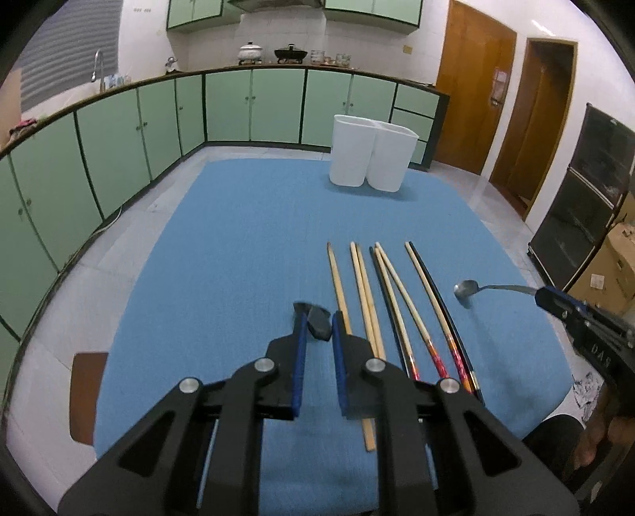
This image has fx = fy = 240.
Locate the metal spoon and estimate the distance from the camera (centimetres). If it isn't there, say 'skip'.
(468,287), 26.3 cm
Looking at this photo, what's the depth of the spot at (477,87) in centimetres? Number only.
169.8
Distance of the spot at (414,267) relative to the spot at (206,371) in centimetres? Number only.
26.5
